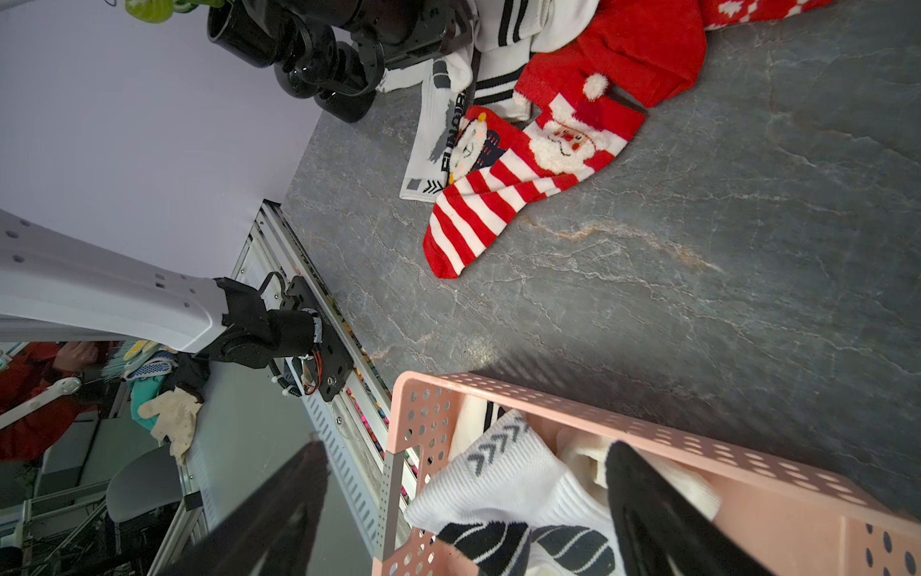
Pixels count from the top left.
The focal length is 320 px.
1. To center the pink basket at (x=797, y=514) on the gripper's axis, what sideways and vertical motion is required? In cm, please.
right: 19.6 cm, down: 11.2 cm
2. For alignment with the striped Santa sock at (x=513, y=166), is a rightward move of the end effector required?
yes
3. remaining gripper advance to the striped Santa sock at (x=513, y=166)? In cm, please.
25.3 cm
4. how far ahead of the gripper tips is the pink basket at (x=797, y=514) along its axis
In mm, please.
51 mm
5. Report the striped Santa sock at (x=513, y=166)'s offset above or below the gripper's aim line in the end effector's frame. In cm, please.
up: 4.1 cm
